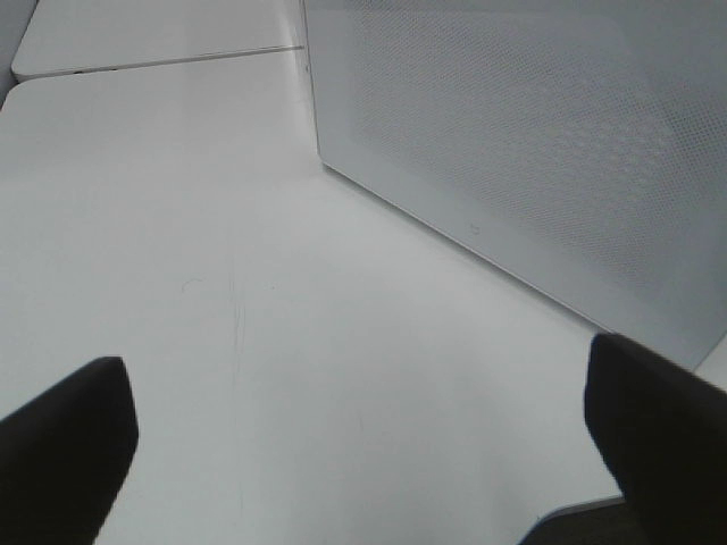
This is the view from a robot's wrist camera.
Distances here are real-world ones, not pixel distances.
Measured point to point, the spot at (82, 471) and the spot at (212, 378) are 312 mm apart.
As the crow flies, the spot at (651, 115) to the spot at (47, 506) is 287 mm.
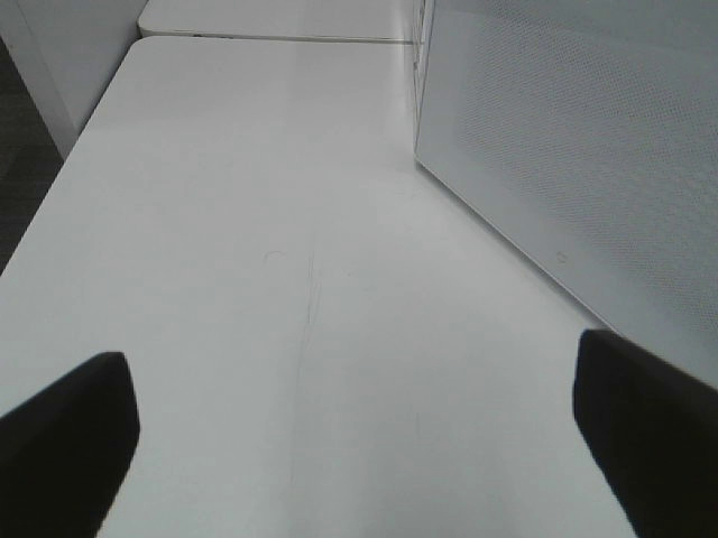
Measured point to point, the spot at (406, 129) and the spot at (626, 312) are 292 mm apart.
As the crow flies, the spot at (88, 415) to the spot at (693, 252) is 337 mm.
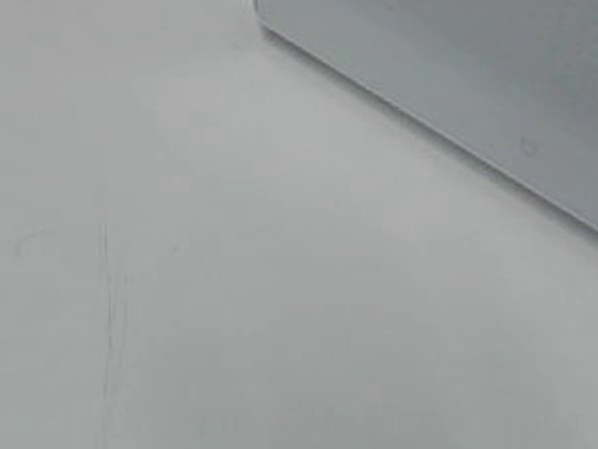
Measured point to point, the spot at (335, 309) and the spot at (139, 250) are 96 mm apart.
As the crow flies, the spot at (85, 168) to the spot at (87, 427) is 139 mm.
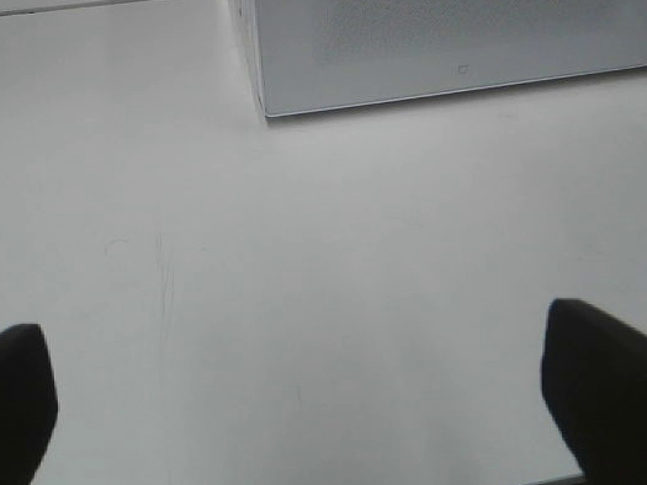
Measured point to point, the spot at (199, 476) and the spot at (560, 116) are 415 mm apart.
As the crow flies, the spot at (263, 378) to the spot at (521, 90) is 360 mm.
